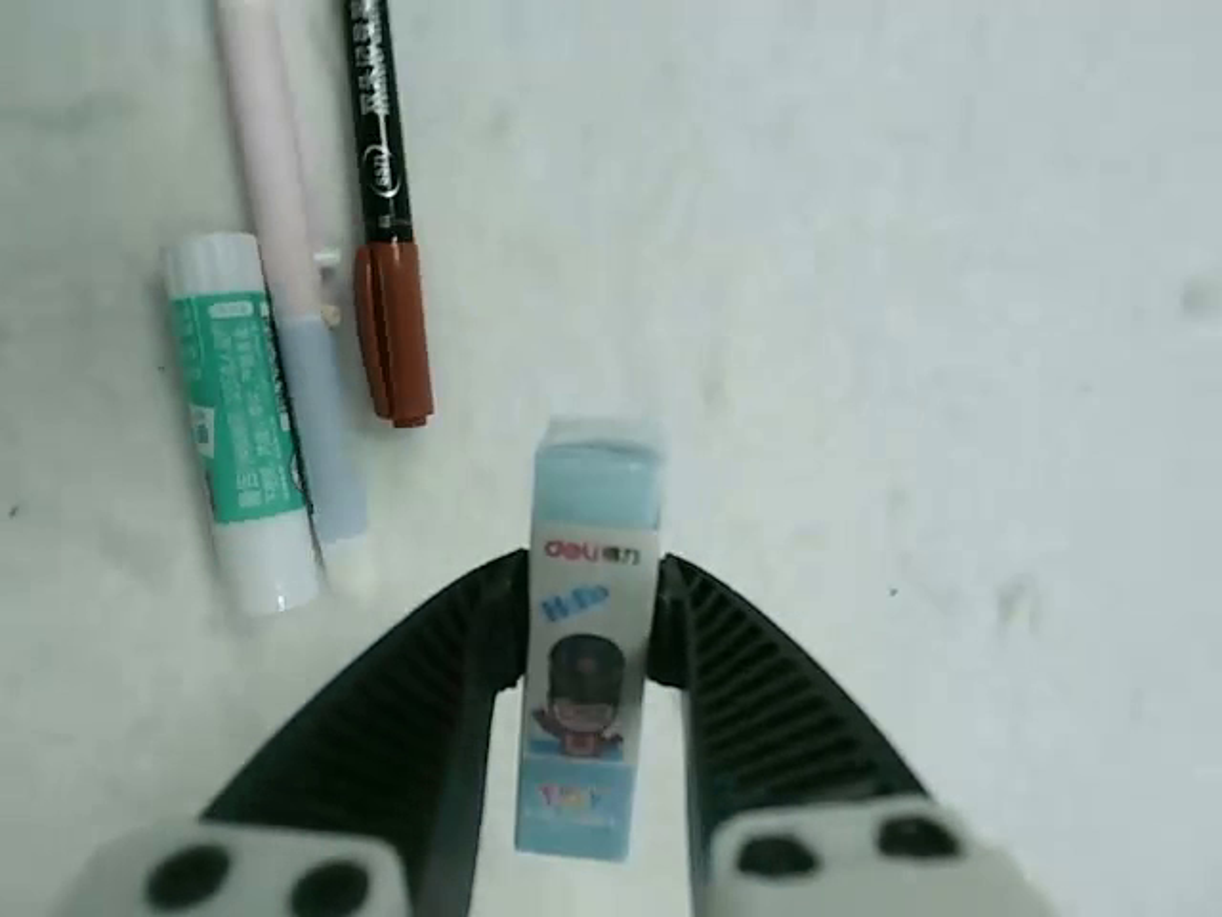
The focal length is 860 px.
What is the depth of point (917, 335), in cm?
25.5
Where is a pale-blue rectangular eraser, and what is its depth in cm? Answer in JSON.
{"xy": [596, 516], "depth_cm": 12.3}
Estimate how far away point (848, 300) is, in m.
0.25
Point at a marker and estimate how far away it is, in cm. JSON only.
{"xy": [302, 316], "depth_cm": 20.6}
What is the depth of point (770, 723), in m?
0.10
